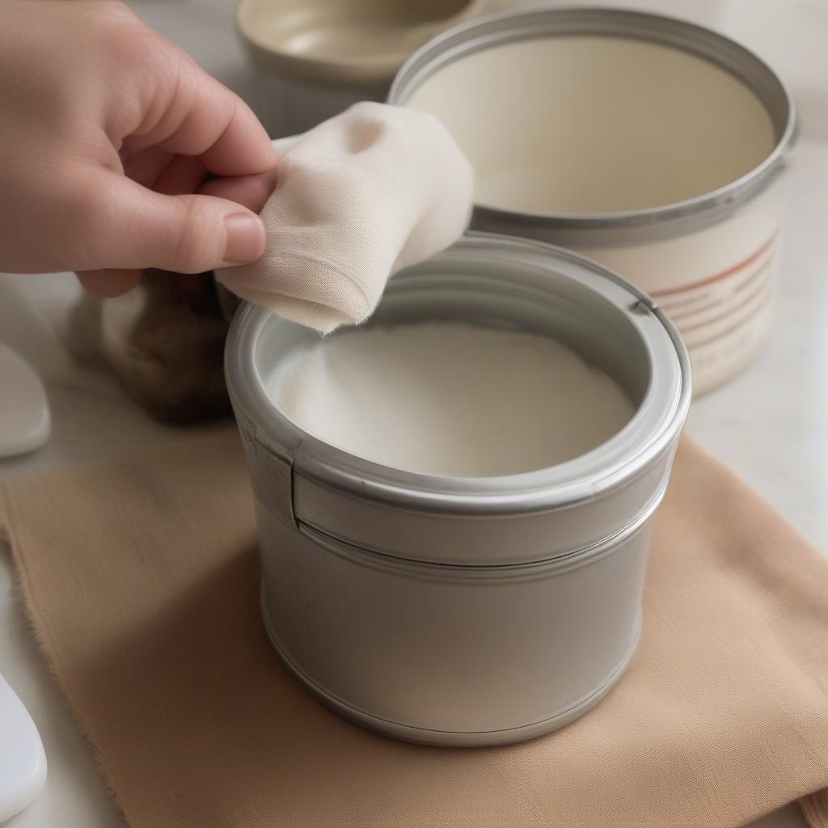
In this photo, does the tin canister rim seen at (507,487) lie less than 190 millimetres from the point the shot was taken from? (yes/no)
No
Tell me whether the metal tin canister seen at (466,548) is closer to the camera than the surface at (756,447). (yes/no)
Yes
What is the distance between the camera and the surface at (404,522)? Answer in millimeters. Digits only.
345
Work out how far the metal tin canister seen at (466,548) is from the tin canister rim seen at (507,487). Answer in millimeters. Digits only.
15
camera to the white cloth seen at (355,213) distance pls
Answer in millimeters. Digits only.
360
